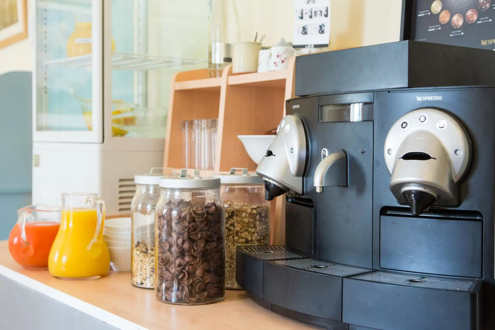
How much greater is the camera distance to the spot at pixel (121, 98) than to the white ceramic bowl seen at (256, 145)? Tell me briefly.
It's 0.31 m farther away.

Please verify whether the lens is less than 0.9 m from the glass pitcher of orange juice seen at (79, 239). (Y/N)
N

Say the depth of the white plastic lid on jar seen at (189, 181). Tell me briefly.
1.49 m, roughly.

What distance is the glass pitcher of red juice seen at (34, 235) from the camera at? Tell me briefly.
That's 1.77 m.

